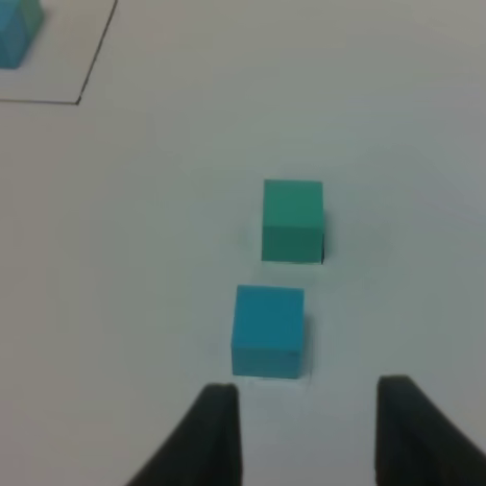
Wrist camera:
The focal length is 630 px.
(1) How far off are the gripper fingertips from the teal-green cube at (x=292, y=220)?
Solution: About 29.8 cm.
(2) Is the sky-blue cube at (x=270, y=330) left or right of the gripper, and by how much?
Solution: That's 0.2 cm left.
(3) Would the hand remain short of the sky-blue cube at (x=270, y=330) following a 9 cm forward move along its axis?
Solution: yep
